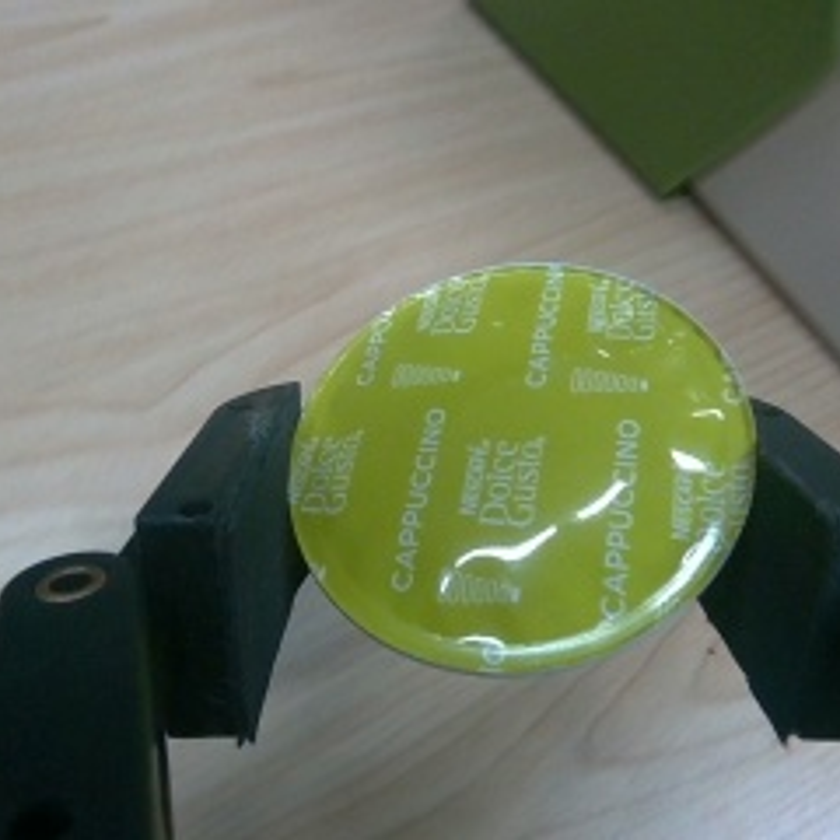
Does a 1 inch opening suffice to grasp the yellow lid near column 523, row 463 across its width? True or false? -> false
